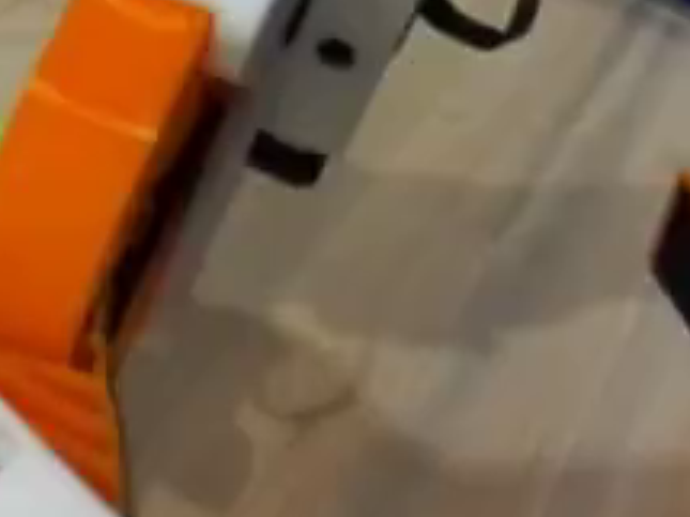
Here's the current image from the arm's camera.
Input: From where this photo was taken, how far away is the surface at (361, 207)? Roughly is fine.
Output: Depth: 46 cm.
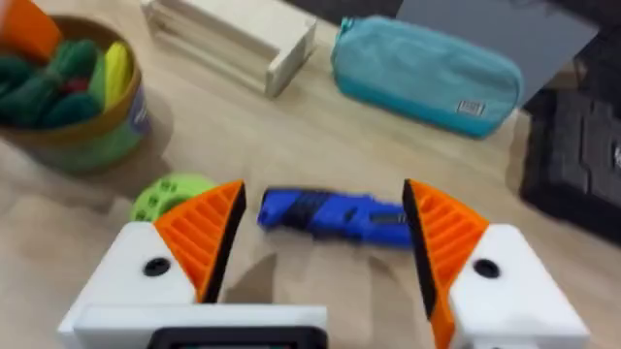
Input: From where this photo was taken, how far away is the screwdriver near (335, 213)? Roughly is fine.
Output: Depth: 34 cm.
